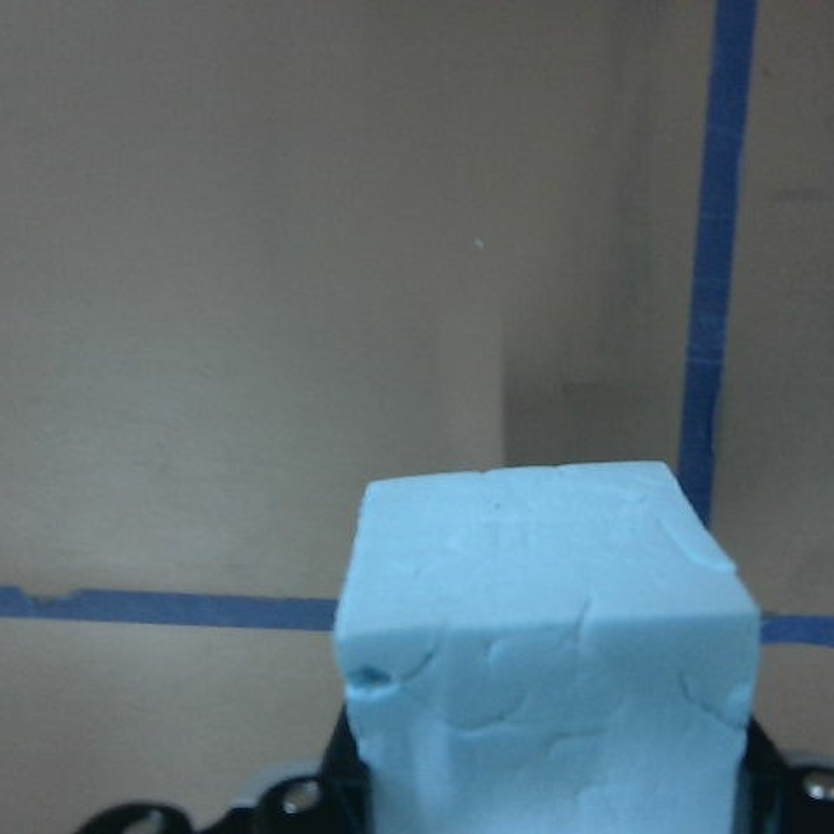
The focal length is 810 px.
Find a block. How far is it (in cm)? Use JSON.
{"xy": [548, 626], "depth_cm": 11.1}
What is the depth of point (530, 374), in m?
0.22
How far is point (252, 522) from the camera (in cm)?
22.7
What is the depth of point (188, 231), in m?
0.21
